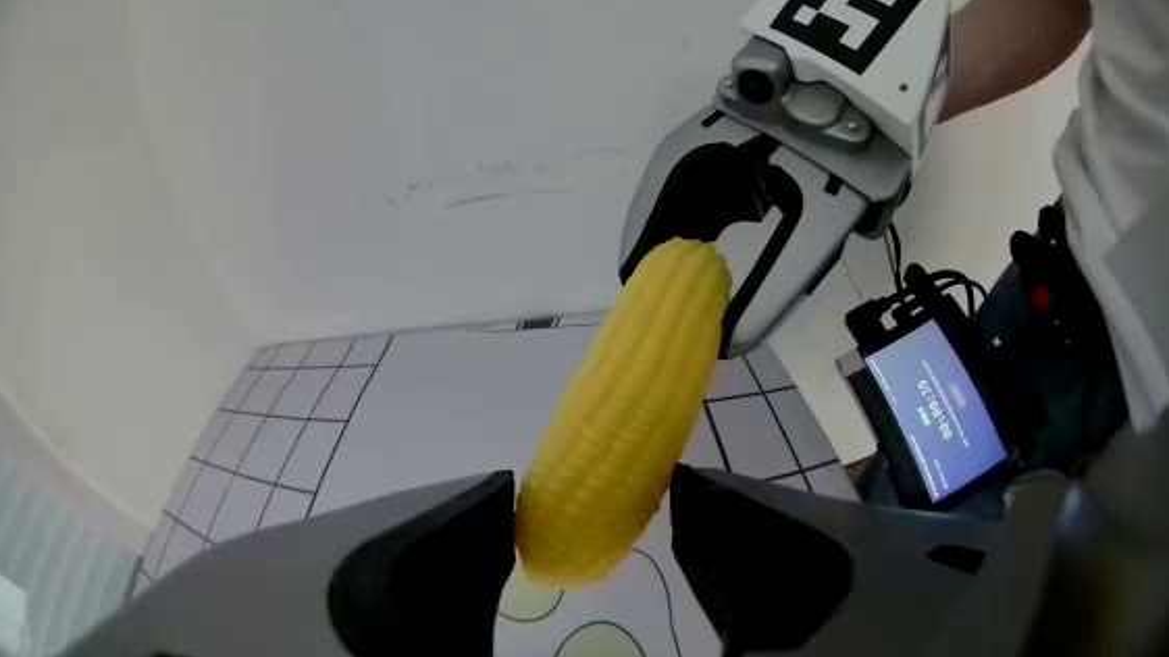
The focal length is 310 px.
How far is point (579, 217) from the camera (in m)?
0.262
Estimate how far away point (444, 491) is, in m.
0.068
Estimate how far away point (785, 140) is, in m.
0.117
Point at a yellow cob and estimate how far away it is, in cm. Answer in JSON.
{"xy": [627, 416], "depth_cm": 9.1}
